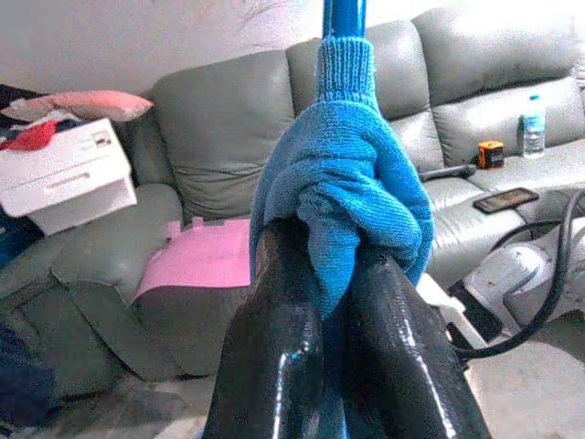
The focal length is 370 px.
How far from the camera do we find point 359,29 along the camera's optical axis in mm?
91

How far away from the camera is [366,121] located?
0.266ft

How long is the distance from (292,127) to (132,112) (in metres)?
1.305

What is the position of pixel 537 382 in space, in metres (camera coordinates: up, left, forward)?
(-0.458, -0.674, 1.024)

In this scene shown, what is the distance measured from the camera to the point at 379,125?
0.082 metres

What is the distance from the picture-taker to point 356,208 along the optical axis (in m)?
0.073

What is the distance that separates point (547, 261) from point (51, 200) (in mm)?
1244

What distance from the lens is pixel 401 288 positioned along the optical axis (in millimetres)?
67

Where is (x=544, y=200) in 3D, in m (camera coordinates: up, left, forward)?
(0.046, -0.674, 0.998)

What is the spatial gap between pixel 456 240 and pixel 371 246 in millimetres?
986

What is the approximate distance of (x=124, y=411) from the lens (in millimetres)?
1151

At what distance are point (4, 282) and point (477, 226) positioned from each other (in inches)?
50.70

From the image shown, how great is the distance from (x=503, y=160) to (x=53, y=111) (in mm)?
1502

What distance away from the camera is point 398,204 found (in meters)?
0.077

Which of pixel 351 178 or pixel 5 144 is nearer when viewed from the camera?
pixel 351 178

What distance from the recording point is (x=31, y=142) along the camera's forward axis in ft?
3.486

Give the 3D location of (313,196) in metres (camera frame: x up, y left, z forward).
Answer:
(0.005, -0.004, 0.079)

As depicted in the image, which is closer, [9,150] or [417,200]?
[417,200]

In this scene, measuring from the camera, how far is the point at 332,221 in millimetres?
75

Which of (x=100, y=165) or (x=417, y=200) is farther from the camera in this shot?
(x=100, y=165)
